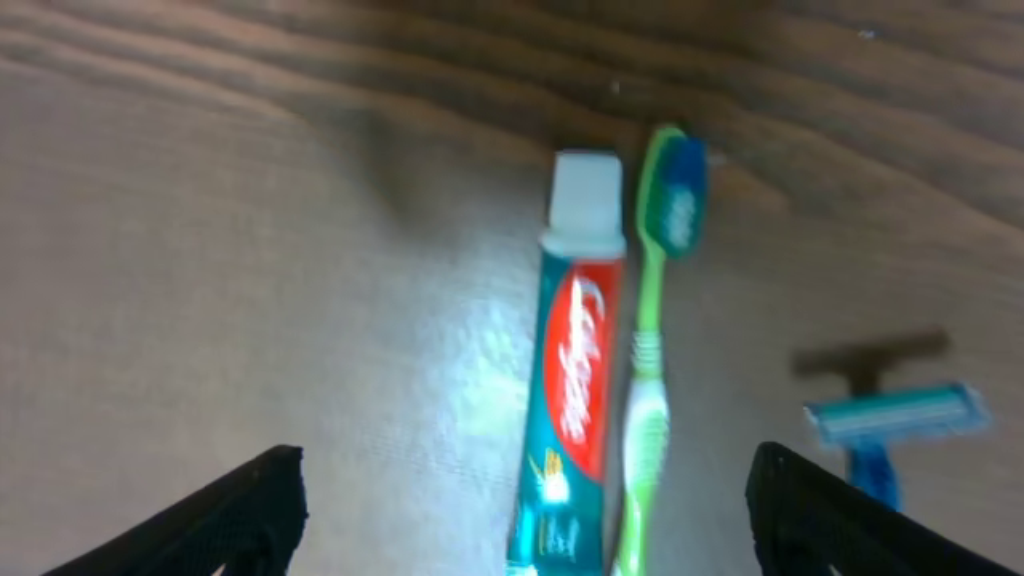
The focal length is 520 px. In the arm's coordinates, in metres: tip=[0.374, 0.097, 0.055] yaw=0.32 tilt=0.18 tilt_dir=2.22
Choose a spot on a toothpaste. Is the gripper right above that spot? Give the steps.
Toothpaste: at (572, 399)
Going straight down, the gripper lands at: (524, 342)
Error right in the picture ≈ 0.014 m
Error up in the picture ≈ -0.009 m
Picture right, in the arm's axes = (cos(yaw), sin(yaw)) = (cos(0.32), sin(0.32)) = (0.949, 0.315)
Picture up, in the arm's axes = (-sin(yaw), cos(yaw)) = (-0.315, 0.949)
Move = error right × picture right + error up × picture up = 0.014 × (0.949, 0.315) + (-0.009) × (-0.315, 0.949) = (0.016, -0.004) m
New position = tip + move = (0.374, 0.097) + (0.016, -0.004) = (0.390, 0.093) m
Distance to move = √(0.016² + (-0.004)²) = 0.016 m
Lined up (within 0.02 m)? 0.016 < 0.02, so yes
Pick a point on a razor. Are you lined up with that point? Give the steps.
Razor: at (888, 420)
Going straight down, the gripper lands at: (524, 342)
Error right in the picture ≈ 0.100 m
Error up in the picture ≈ -0.013 m
Picture right, in the arm's axes = (cos(yaw), sin(yaw)) = (cos(0.32), sin(0.32)) = (0.949, 0.315)
Picture up, in the arm's axes = (-sin(yaw), cos(yaw)) = (-0.315, 0.949)
Move = error right × picture right + error up × picture up = 0.100 × (0.949, 0.315) + (-0.013) × (-0.315, 0.949) = (0.099, 0.019) m
New position = tip + move = (0.374, 0.097) + (0.099, 0.019) = (0.473, 0.116) m
Distance to move = √(0.099² + 0.019²) = 0.101 m
Lined up (within 0.02 m)? 0.101 ≥ 0.02, so no
